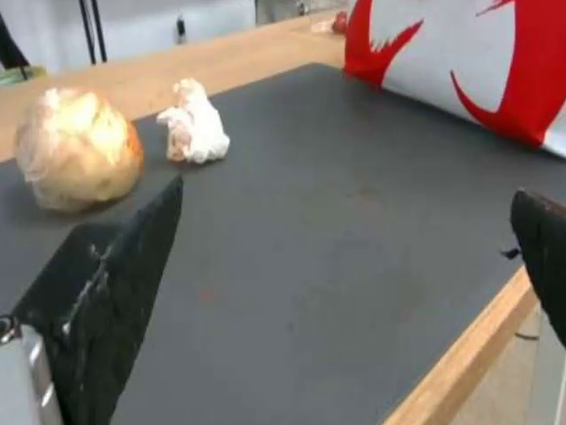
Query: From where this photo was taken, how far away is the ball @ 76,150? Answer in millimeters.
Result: 308 mm
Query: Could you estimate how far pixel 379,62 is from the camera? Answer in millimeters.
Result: 476 mm
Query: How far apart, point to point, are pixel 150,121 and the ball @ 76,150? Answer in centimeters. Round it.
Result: 17 cm
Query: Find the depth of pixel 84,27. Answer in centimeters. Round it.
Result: 271 cm
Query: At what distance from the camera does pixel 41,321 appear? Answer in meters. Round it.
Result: 0.08 m
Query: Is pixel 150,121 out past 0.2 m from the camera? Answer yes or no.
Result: Yes
